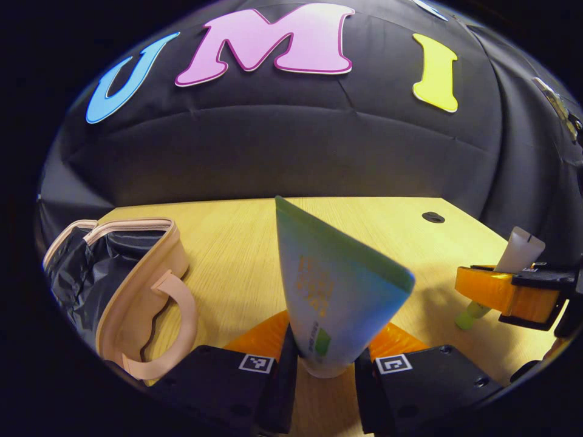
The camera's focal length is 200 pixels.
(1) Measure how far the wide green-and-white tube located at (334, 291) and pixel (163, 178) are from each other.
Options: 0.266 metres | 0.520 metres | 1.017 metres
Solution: 0.520 metres
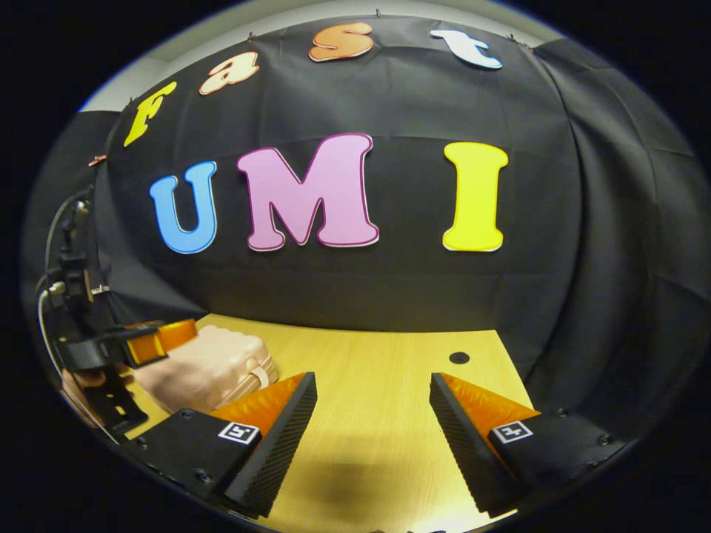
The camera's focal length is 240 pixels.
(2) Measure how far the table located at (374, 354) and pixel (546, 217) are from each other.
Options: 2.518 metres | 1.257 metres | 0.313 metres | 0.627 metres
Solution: 0.627 metres
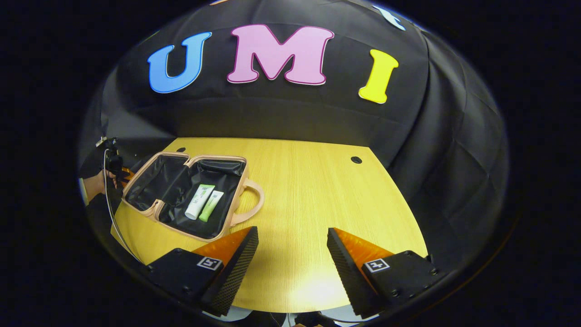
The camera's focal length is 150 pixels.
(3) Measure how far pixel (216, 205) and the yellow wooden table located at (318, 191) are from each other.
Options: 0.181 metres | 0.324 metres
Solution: 0.324 metres
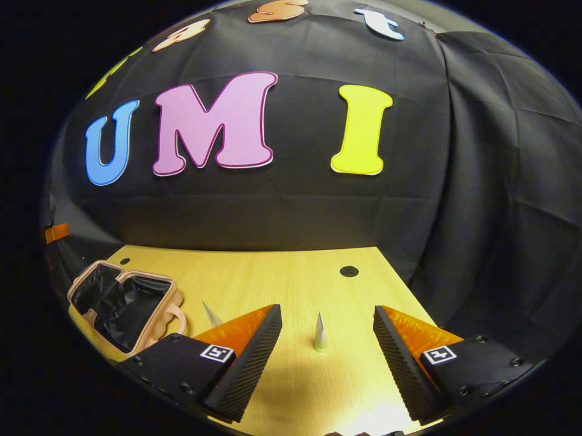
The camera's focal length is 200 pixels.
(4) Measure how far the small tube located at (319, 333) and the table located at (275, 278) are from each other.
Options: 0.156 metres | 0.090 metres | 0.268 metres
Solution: 0.268 metres
